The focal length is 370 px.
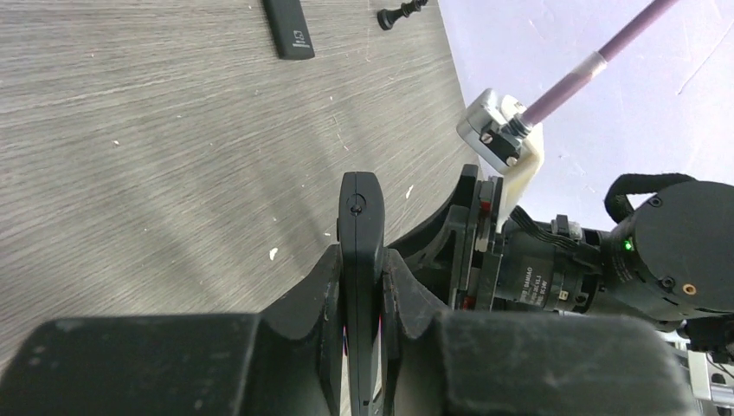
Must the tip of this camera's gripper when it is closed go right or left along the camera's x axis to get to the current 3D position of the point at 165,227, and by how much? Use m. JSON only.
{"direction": "left", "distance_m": 0.123}

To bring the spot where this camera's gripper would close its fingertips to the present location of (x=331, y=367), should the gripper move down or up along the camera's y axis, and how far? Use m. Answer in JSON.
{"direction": "down", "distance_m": 0.017}

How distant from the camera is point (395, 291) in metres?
0.095

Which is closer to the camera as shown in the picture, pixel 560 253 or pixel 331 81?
pixel 560 253

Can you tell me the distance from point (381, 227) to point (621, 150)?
67.3 cm

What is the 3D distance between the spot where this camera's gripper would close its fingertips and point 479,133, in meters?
0.103

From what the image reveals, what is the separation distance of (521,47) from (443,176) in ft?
0.880

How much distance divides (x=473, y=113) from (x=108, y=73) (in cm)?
21.2

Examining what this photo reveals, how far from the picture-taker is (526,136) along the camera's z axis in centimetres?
19.9

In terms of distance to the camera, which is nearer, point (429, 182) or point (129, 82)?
point (129, 82)

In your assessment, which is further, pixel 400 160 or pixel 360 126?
pixel 400 160

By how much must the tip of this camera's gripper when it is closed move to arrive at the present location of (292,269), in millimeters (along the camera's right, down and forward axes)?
(-59, 33, 164)

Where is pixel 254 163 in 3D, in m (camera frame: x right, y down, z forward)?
(-0.089, -0.036, 0.293)

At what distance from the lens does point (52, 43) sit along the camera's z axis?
0.646 ft

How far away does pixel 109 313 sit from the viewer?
0.669 feet

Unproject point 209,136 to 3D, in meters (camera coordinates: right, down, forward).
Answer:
(-0.112, -0.051, 0.265)

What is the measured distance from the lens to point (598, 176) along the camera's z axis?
656mm

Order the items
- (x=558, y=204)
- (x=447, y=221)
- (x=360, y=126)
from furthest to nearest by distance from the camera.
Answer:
(x=558, y=204) → (x=360, y=126) → (x=447, y=221)

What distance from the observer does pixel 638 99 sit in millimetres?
582

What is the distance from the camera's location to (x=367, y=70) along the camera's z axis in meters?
0.437

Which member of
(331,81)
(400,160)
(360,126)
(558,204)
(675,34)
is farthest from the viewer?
(558,204)

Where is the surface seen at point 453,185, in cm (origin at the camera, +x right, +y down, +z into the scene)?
(14.0, -3.7, 60.1)

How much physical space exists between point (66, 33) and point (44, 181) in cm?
8.3

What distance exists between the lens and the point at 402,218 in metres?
0.462

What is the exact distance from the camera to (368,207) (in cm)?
11.1

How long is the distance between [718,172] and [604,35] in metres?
0.278

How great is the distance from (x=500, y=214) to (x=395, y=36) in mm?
373
